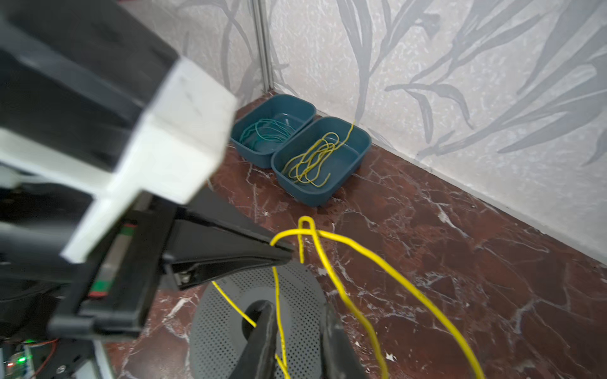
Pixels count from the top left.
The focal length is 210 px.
- Work out which of the spot at pixel column 356, row 199 and the spot at pixel column 209, row 346 is closer to the camera.
- The spot at pixel column 209, row 346.
- Compare the spot at pixel column 521, row 330 with the spot at pixel column 229, row 29: which one is closer to the camera?
- The spot at pixel column 521, row 330.
- Along the viewing direction, how far away is the spot at pixel column 461, row 226?
- 456mm.
